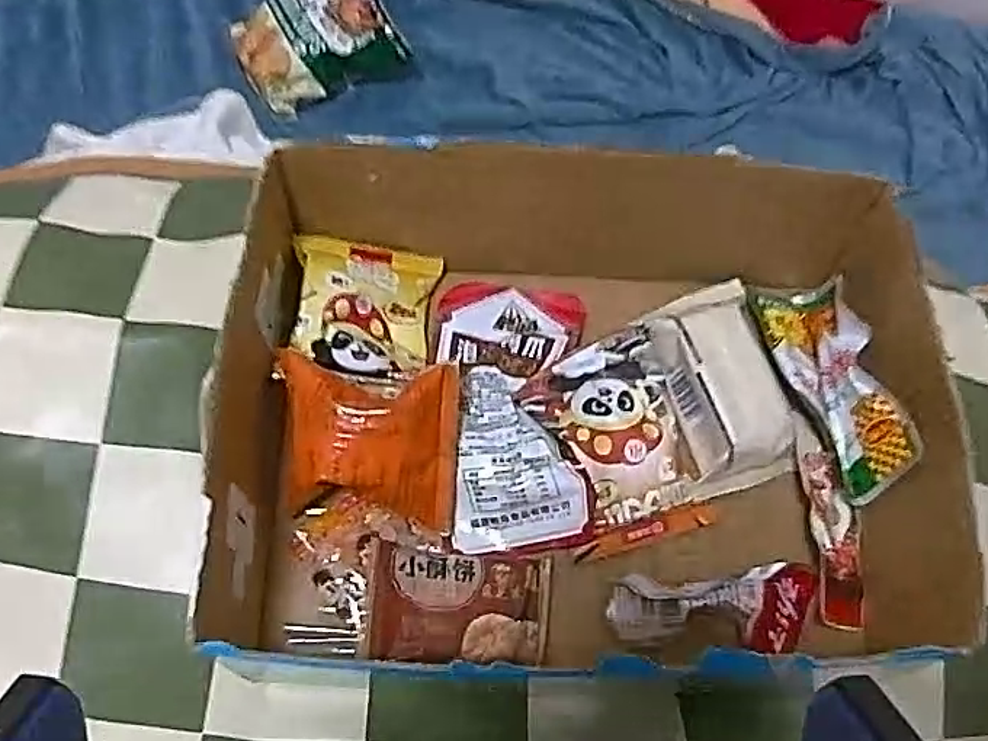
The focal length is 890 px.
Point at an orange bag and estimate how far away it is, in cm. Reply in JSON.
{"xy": [356, 436], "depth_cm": 42.3}
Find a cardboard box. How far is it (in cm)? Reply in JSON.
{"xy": [631, 233], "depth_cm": 47.8}
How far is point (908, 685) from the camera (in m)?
0.424
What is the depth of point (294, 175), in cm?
44.4
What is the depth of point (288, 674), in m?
0.412
